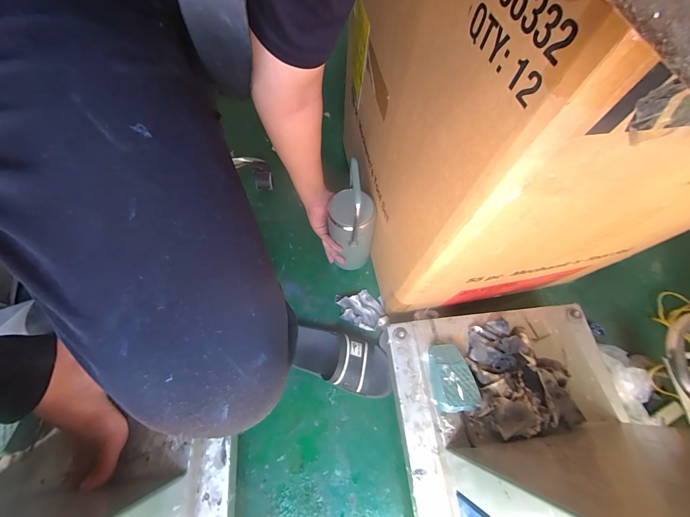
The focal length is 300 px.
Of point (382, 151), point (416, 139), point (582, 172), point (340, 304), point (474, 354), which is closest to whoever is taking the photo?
point (582, 172)

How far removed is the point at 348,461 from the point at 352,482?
35 mm

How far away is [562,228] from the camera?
356 mm

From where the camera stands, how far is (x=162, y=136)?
200 mm

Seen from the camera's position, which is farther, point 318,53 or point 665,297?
point 665,297

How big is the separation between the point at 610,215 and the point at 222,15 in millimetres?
428

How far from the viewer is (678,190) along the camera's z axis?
0.32 meters

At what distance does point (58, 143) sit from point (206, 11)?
0.14 meters

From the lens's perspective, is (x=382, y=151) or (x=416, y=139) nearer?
(x=416, y=139)

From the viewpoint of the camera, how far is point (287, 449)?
611 millimetres

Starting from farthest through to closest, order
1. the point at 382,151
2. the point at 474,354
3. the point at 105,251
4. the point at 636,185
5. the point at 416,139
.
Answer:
the point at 474,354 > the point at 382,151 > the point at 416,139 > the point at 636,185 > the point at 105,251

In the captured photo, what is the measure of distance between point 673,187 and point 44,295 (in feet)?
1.76

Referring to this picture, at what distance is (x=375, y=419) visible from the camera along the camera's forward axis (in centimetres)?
63.6

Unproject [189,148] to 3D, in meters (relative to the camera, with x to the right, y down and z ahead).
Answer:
(-0.108, -0.077, 0.211)

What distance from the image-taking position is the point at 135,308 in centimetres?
16.9

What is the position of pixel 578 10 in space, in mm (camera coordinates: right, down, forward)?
(124, -132, 160)

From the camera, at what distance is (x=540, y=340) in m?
0.62

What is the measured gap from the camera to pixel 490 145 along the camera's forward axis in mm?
250

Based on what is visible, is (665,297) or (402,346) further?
(665,297)

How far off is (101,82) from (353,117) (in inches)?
22.58

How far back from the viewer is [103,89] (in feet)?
0.63

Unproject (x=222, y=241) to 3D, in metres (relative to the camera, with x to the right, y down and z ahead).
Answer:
(-0.081, -0.011, 0.202)

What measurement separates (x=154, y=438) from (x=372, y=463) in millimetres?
402
